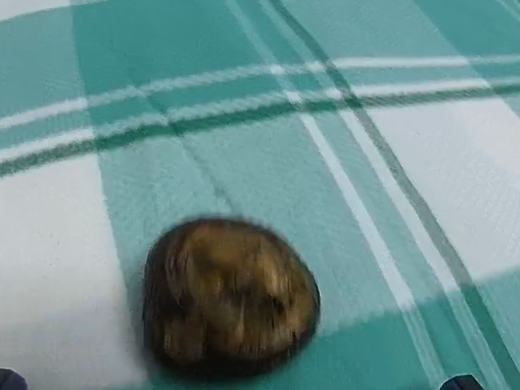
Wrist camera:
### Which half of the photo, left or right, would you crop off to get rid of the part of the green-and-white checked cloth at pixel 157,44?
left

### When adding a border on one side to centre the green-and-white checked cloth at pixel 157,44, which side gets the border, left or right?
left

